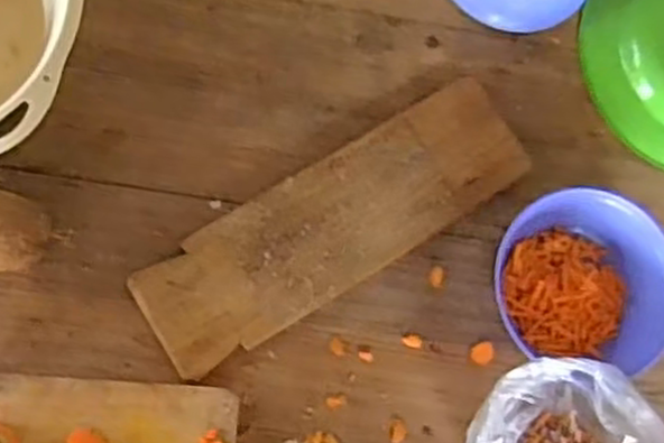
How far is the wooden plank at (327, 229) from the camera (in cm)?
63.8
